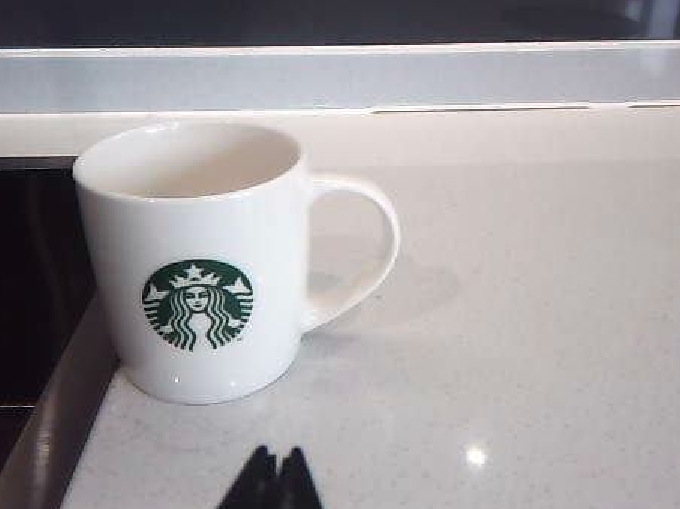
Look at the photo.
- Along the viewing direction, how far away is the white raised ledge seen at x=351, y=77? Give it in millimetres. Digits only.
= 581
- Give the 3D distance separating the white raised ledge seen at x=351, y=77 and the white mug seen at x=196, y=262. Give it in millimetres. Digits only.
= 372
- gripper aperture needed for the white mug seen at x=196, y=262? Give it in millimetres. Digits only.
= 119
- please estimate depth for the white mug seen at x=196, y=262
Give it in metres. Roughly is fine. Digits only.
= 0.24
